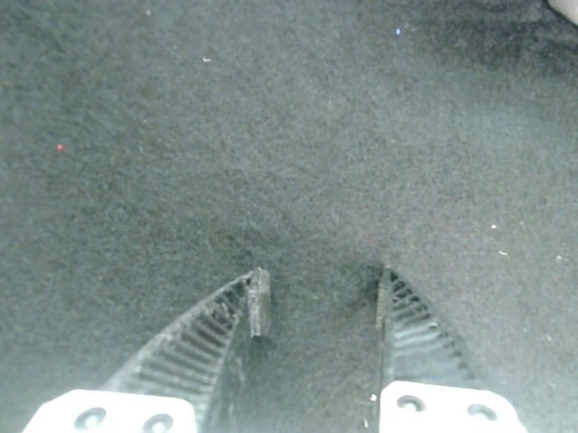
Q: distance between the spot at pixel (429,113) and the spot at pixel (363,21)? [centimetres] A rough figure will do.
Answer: 4 centimetres
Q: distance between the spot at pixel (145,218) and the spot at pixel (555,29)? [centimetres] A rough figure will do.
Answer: 16 centimetres
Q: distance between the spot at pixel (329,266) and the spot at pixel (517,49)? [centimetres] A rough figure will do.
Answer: 10 centimetres
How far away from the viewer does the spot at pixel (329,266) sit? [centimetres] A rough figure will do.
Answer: 14 centimetres
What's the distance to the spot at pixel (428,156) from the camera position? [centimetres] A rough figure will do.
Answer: 14 centimetres
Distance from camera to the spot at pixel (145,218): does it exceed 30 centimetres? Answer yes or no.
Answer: no
